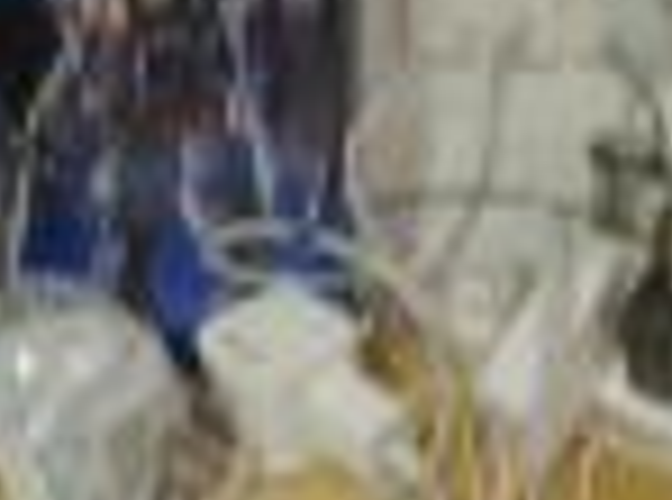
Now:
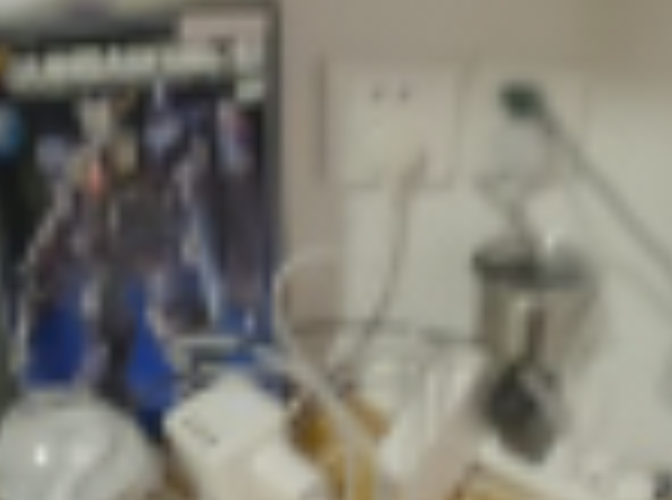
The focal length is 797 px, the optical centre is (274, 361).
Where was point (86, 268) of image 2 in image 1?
[101, 136]
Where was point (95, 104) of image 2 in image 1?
out of view
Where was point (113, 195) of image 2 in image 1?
[139, 37]
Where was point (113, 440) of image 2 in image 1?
[124, 350]
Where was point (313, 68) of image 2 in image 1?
out of view
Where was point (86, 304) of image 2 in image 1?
[99, 185]
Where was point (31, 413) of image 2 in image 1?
[18, 313]
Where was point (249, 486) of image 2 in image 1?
[306, 423]
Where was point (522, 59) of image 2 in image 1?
out of view
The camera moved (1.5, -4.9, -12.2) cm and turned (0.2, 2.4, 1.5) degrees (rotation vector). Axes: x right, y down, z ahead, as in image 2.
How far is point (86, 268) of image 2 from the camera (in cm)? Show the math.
In image 1: (101, 136)
Lens distortion: too large to triangulate
Depth ≈ 49.3 cm
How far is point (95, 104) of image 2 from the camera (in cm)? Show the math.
In image 1: out of view, so can't triangulate
Depth ≈ 43.4 cm
